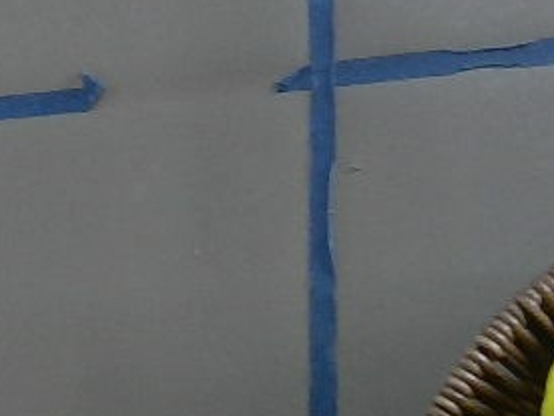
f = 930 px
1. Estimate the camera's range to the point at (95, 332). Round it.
34 centimetres or so.
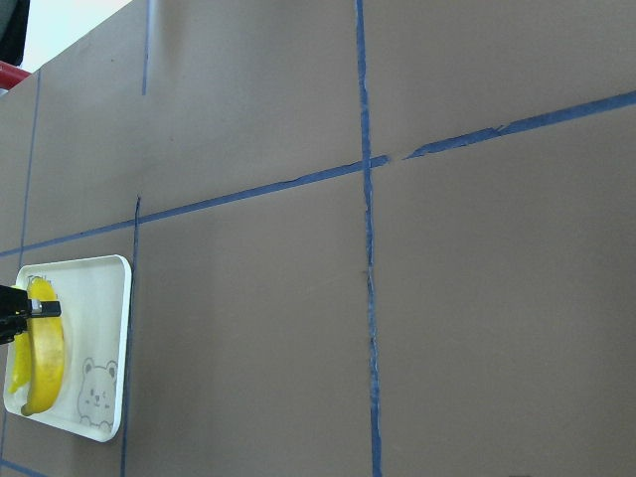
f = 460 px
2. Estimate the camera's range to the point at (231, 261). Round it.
56 centimetres or so.
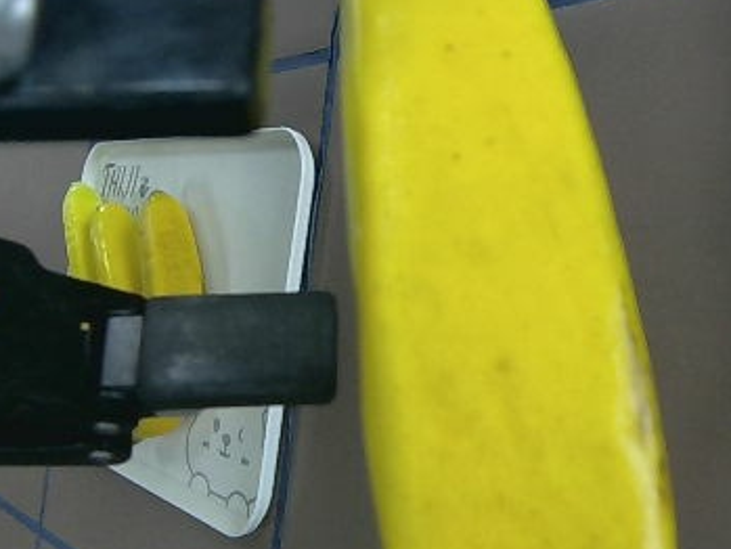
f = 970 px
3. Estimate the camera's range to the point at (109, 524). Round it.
81 centimetres or so.
